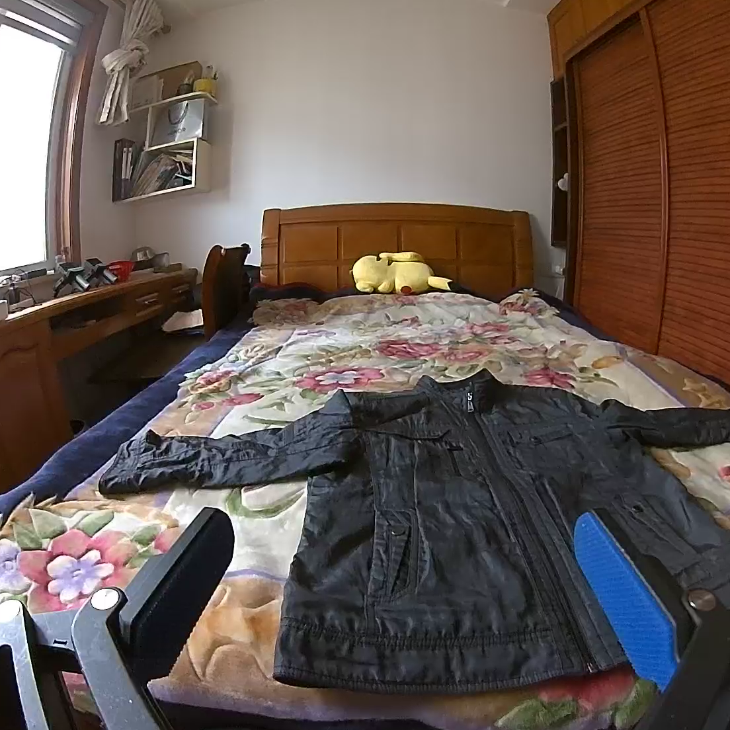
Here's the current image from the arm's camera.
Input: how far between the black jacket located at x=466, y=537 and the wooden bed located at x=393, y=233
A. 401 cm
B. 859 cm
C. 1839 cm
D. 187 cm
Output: D
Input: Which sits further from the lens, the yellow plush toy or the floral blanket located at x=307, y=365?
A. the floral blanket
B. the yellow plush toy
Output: B
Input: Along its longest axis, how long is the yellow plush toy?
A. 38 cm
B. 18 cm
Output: A
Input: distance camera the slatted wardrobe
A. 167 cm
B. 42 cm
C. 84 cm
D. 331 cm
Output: C
